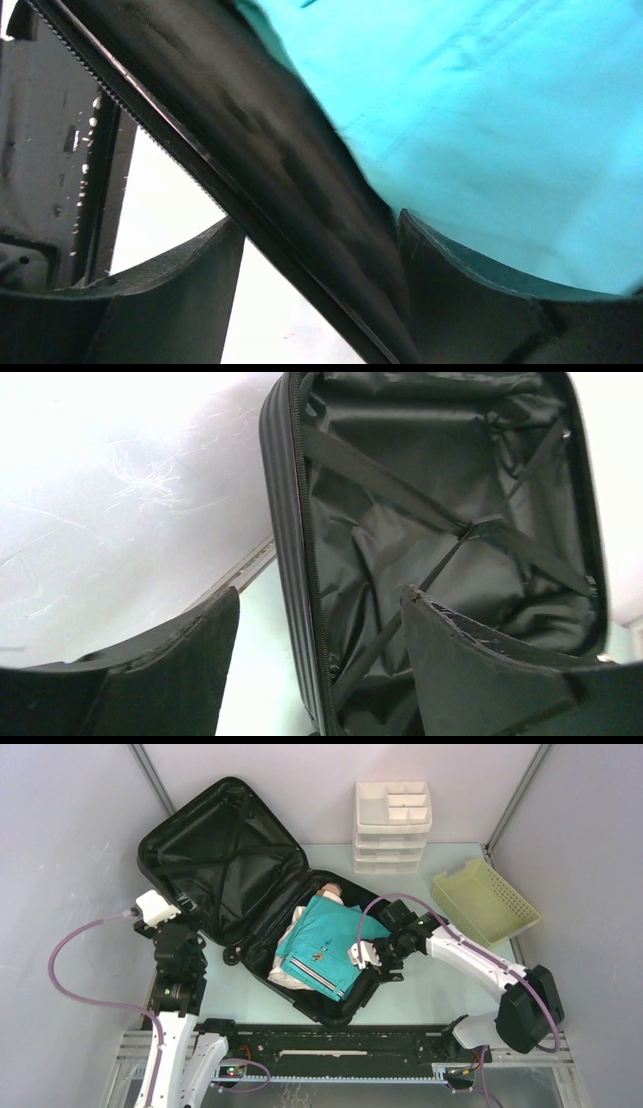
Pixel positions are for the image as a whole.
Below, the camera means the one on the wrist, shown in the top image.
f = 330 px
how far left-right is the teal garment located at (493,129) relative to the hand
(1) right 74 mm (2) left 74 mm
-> 1
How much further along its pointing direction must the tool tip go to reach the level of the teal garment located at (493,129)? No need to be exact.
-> 24 mm
